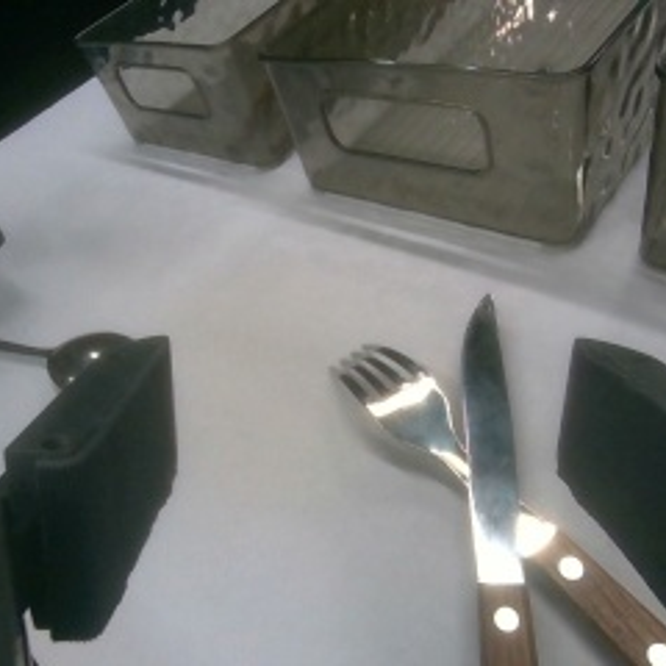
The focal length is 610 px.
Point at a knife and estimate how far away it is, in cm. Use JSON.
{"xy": [503, 595], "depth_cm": 15.8}
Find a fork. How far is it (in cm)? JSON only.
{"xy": [389, 381], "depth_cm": 21.2}
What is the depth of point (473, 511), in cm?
17.6
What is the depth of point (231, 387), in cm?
25.2
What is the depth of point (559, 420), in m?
0.198
